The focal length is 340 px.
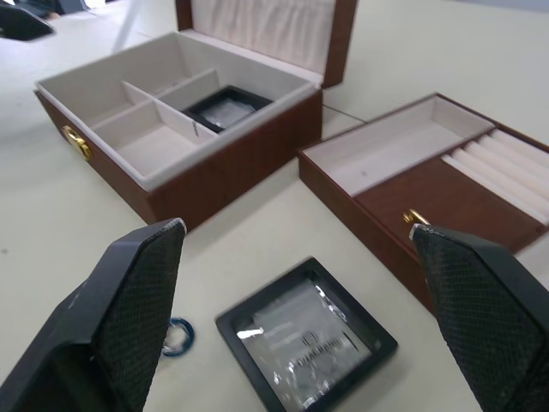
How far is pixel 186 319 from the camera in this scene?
0.655 feet

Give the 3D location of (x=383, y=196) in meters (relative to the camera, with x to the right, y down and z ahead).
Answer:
(0.072, -0.005, 0.218)

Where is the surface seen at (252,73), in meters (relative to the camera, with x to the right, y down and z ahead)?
(-0.020, -0.129, 0.326)

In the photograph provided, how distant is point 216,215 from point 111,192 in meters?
0.101

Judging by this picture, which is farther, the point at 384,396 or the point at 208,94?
the point at 208,94

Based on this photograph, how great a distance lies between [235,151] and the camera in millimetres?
237

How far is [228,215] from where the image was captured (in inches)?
10.06

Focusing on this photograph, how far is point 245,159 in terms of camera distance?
0.815ft

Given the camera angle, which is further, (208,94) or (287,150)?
(208,94)

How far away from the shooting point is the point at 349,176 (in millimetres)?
266

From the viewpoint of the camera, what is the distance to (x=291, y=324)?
18.8cm

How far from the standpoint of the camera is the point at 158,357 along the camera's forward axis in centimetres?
7.9

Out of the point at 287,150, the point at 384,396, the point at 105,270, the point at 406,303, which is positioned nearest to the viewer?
the point at 105,270

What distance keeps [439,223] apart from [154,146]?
0.819ft

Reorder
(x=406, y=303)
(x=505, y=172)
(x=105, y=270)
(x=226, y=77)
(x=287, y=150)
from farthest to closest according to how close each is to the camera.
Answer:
(x=226, y=77) > (x=287, y=150) > (x=505, y=172) > (x=406, y=303) > (x=105, y=270)

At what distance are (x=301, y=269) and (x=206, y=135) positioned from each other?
0.156 meters

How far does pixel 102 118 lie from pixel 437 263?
14.59 inches

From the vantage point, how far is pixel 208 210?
24.7 centimetres

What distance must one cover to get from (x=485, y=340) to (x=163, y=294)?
0.074 m

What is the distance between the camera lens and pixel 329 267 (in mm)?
217

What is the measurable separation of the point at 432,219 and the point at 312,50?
183 mm

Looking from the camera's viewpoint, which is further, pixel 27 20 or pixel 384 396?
pixel 27 20

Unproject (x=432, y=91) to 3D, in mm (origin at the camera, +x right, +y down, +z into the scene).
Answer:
(173, -123, 356)
